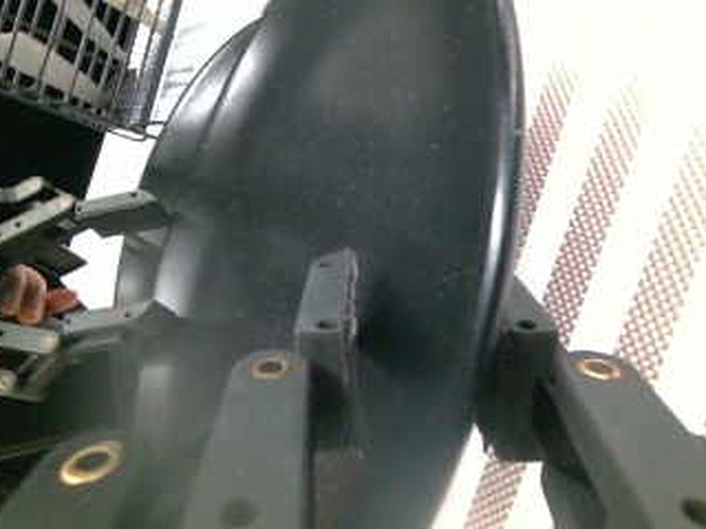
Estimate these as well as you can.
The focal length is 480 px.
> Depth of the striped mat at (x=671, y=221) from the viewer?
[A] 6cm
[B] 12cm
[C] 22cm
[B] 12cm
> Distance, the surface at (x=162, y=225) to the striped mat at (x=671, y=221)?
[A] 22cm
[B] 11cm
[A] 22cm
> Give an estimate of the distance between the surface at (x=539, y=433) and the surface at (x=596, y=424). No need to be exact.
2cm.
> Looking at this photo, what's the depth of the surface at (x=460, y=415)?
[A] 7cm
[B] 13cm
[A] 7cm
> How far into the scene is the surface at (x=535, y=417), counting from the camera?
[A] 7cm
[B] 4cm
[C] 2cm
[A] 7cm
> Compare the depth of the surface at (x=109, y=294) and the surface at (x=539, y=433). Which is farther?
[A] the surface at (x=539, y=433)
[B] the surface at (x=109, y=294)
[B] the surface at (x=109, y=294)
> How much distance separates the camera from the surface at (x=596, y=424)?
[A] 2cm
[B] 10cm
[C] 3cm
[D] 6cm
[D] 6cm
